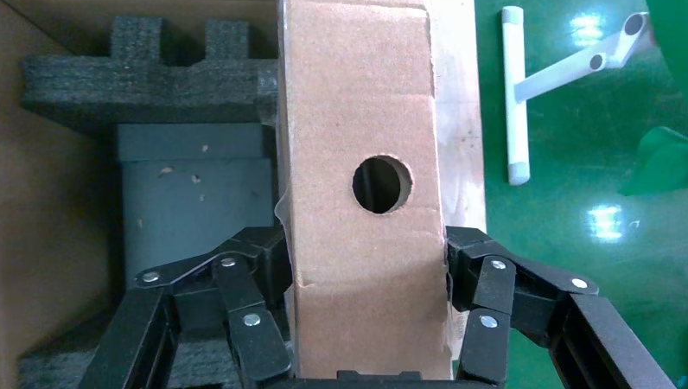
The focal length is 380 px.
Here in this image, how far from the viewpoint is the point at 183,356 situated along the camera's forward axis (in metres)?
0.340

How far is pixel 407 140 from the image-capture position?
12.6cm

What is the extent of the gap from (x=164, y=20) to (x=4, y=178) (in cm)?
19.6

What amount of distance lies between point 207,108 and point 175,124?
6.5 centimetres

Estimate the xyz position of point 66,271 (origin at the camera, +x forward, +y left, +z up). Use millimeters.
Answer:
(383, 288, -80)

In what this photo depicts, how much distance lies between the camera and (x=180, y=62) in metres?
0.388

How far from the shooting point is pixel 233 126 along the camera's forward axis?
41.2 centimetres

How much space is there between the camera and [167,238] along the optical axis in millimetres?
408

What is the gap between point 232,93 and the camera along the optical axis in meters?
0.347

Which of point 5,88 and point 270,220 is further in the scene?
point 270,220

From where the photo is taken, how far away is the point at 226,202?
0.420 meters

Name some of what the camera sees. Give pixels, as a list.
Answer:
- box (363,205)

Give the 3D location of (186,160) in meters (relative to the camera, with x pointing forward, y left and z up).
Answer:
(0.410, 0.173, 0.037)

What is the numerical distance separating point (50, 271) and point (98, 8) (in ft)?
0.835

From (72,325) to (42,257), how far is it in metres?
0.087

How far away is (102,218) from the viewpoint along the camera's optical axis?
441mm
